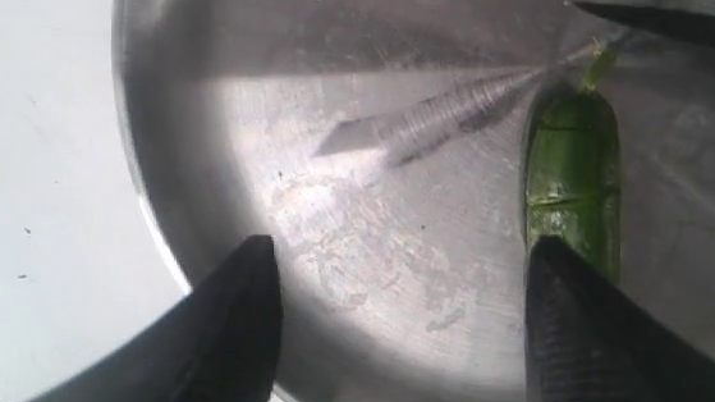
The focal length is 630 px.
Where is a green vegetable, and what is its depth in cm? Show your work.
Pixel: (573, 164)
Opposite edges: (527, 165), (618, 165)
Size in pixels = 618 - 527 = 91 px
True size ≈ 2.6 cm
Distance from the camera = focal length * true size / size in pixels = 630 * 2.6 / 91 = 18.0 cm
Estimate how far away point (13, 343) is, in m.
0.215
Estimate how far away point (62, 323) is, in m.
0.214
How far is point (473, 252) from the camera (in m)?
0.202
